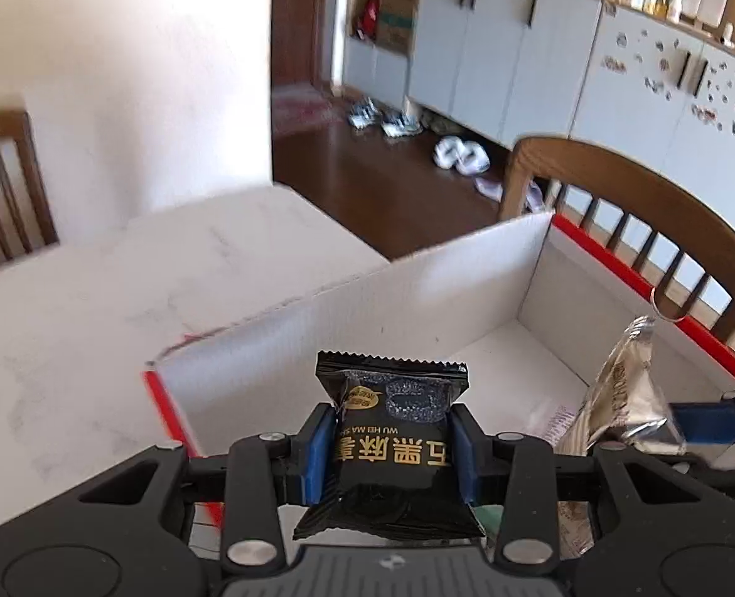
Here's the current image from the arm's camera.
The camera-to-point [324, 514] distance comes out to 116 millimetres.
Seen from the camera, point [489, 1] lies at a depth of 1739 millimetres.
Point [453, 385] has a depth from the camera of 144 millimetres.
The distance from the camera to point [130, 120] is 944 millimetres.
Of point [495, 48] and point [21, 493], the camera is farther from point [495, 48].
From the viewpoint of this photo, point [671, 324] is 252 millimetres away.
